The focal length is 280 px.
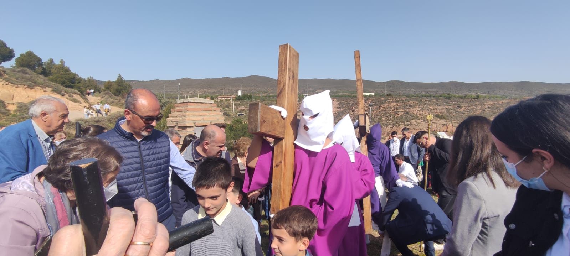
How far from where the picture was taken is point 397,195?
11.8 ft

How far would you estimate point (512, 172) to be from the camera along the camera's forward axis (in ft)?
4.33

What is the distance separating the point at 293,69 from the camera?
2.01 meters

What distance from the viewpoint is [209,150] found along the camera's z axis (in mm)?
3512

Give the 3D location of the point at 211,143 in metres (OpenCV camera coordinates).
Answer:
(-0.90, 0.19, 3.51)

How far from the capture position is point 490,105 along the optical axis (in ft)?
99.9

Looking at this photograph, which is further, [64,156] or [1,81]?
[1,81]

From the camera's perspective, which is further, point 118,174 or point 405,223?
point 405,223

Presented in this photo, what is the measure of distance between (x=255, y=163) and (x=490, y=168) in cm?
169

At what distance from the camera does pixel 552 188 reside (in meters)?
1.15

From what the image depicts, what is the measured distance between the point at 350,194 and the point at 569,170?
4.32ft

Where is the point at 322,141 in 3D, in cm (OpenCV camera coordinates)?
(28, 10, 214)

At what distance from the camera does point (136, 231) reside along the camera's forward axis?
26.6 inches

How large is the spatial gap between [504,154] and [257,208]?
4029 millimetres

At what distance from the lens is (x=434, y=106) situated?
34.2m

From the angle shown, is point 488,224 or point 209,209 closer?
point 488,224

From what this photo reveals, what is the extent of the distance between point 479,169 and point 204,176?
203cm

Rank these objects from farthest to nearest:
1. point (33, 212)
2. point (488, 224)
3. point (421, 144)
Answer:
1. point (421, 144)
2. point (488, 224)
3. point (33, 212)

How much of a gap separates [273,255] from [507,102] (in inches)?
1386

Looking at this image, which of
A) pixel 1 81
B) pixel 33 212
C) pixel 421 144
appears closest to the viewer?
pixel 33 212

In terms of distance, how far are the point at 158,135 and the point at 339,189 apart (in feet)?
5.98

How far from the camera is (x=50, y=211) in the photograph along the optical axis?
3.94 ft

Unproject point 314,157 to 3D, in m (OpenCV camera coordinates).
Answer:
(0.23, 0.23, 2.21)
